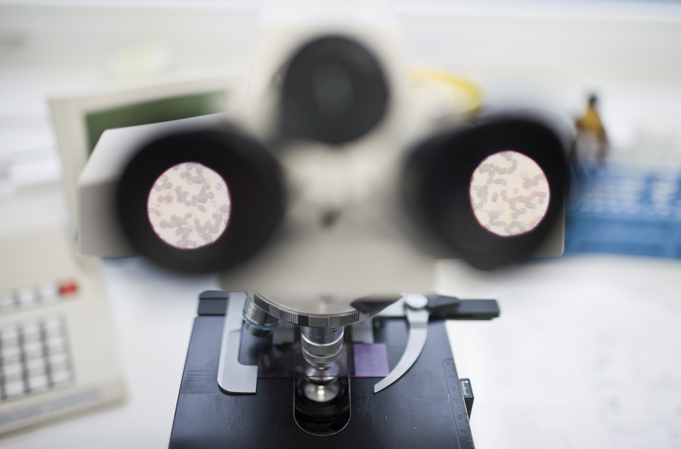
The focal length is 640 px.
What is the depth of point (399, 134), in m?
0.160
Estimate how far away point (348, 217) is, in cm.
16.5
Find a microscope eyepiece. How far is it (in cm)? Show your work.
Pixel: (200, 199)
Endpoints: (118, 211), (283, 188)
Size in the image = sqrt((283 - 118)^2 + (211 - 188)^2) = 167 px
Real size ≈ 3.9 cm
Depth = focal length * real size / size in the image = 640 * 3.9 / 167 = 14.9 cm
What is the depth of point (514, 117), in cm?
14.7
